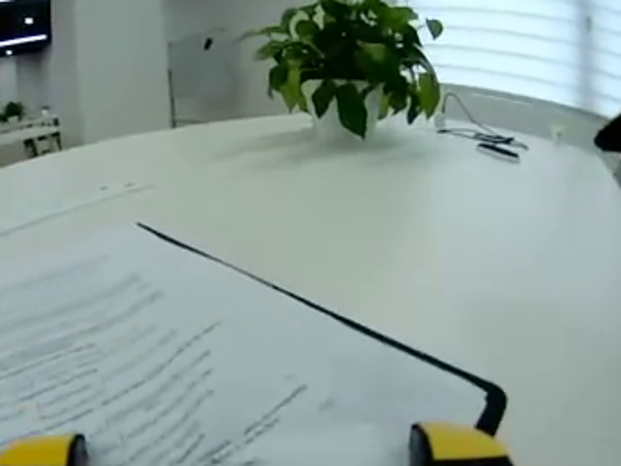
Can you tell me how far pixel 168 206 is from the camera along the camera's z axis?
366 millimetres

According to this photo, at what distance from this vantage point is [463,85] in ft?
6.65

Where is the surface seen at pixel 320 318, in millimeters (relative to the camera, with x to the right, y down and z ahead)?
(5, 41, 180)

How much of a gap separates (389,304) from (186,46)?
3.54 meters

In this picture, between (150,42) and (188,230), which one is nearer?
(188,230)

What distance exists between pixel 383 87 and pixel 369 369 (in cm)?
71.1

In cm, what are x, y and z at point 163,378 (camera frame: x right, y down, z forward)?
(-5.8, 5.8, 13.5)

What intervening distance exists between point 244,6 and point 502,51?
2.12m

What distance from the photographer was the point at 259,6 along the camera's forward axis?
8.944ft

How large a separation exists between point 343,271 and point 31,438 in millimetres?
202

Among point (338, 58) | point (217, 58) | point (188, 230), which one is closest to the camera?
point (188, 230)

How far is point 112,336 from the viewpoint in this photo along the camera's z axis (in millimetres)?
157

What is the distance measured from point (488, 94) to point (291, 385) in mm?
2277

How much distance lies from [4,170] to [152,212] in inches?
24.43

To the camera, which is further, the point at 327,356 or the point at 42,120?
the point at 42,120

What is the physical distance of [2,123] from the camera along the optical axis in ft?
11.71

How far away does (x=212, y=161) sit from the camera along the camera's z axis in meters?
0.58

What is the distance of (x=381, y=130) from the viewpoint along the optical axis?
0.99 m

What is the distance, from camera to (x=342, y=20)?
66.9 centimetres

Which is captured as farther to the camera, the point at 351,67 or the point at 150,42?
the point at 150,42

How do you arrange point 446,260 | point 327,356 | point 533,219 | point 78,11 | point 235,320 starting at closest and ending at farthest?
point 327,356, point 235,320, point 446,260, point 533,219, point 78,11

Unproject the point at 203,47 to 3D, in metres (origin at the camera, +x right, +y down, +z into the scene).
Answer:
(-0.883, -1.655, 2.979)

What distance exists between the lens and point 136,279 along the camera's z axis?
209 mm
